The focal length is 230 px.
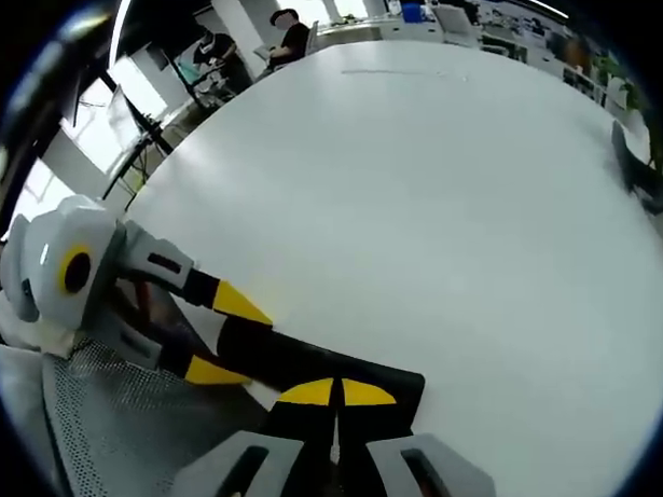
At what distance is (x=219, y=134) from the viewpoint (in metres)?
0.45

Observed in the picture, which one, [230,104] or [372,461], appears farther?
[230,104]

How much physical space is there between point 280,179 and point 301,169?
0.03 m

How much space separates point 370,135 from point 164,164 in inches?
25.73

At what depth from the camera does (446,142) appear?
21.4 cm

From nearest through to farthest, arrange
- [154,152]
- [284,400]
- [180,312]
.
1. [284,400]
2. [180,312]
3. [154,152]

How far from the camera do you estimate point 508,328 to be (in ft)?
0.37

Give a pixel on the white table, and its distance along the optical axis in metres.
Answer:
(441, 208), 0.174 metres

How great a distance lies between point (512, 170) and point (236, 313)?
0.29 meters

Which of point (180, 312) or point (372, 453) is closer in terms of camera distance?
point (372, 453)

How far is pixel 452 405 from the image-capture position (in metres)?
0.10

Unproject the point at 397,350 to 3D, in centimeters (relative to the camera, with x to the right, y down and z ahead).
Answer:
(4.2, 6.5, 13.1)

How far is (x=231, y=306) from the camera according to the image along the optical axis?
0.14m

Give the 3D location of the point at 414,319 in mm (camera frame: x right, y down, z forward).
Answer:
(55, 46, 138)

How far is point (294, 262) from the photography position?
0.19 metres

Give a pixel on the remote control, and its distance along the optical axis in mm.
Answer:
(311, 364), 131 mm

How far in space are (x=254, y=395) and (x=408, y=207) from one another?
0.641 ft

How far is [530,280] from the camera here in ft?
0.40

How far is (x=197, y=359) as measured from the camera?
12.3cm
